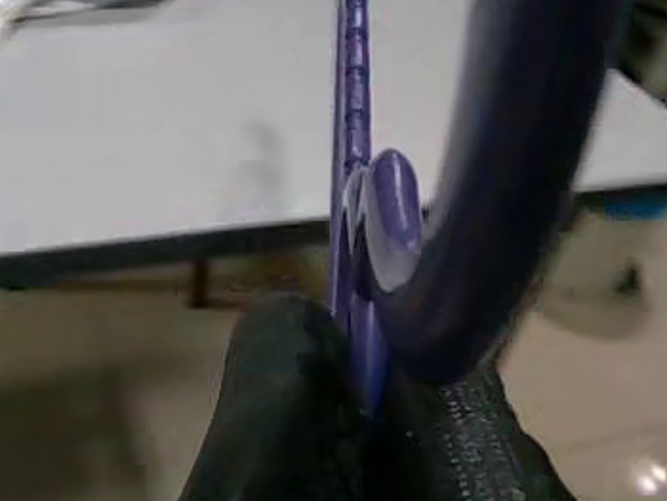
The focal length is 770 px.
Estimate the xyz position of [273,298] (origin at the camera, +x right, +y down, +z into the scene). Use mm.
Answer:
(-7, 5, 87)

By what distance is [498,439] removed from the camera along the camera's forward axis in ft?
0.21

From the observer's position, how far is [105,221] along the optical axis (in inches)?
11.55

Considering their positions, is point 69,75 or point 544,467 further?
point 69,75

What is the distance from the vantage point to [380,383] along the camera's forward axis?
0.241ft

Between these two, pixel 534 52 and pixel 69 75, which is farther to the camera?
pixel 69 75

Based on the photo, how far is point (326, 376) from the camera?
7.2 centimetres

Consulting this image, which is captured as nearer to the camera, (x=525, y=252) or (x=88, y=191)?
(x=525, y=252)

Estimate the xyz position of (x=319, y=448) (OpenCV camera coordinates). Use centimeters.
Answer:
(-0.1, 1.7, 6.4)

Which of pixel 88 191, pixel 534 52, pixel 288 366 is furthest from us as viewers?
pixel 88 191

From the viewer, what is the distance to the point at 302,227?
0.32 metres

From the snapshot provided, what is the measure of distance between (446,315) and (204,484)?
0.96 inches

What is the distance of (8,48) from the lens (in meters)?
0.38

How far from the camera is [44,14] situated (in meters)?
0.41

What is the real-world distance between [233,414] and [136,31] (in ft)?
1.28

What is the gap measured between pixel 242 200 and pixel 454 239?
0.869ft

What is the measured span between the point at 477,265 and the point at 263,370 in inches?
0.94

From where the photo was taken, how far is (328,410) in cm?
6.8

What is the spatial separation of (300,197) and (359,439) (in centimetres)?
26.5

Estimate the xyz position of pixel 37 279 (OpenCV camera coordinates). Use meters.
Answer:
(-0.109, 0.011, 0.281)

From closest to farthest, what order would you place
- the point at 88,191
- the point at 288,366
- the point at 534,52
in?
the point at 534,52, the point at 288,366, the point at 88,191

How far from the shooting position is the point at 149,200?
30.9 cm
